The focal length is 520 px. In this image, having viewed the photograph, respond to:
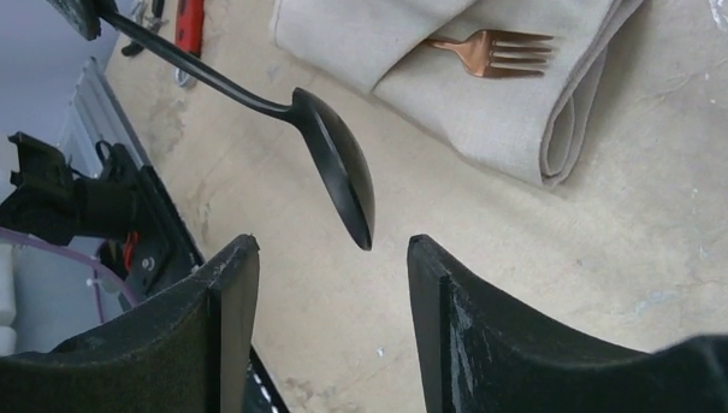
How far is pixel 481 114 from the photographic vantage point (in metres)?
0.293

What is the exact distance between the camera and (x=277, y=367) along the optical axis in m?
0.405

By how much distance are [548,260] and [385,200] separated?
11.5cm

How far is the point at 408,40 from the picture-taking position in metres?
0.306

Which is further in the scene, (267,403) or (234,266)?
(267,403)

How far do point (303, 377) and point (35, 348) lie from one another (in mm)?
558

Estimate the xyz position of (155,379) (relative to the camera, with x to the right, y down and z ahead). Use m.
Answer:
(-0.026, 0.022, 0.064)

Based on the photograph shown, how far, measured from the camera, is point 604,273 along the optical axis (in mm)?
261

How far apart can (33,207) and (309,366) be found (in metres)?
0.298

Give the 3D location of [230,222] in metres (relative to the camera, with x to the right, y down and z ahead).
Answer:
(-0.121, 0.014, 0.466)

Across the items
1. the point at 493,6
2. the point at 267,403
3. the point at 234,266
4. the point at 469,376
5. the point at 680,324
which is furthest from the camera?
the point at 267,403

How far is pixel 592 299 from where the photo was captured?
0.864 feet

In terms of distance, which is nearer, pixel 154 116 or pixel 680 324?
pixel 680 324

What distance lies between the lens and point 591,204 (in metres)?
0.268

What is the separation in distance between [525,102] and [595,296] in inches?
4.01

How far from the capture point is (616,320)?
0.838ft

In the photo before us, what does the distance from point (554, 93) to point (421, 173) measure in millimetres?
106

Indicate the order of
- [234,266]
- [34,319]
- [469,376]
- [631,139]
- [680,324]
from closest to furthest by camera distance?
[469,376] → [234,266] → [680,324] → [631,139] → [34,319]

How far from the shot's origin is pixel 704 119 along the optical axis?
240 mm

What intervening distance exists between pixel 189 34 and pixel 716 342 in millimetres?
564

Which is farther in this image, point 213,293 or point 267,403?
point 267,403

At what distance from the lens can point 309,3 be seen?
37.9 cm

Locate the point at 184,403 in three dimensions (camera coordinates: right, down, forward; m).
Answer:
(-0.026, 0.029, 0.076)
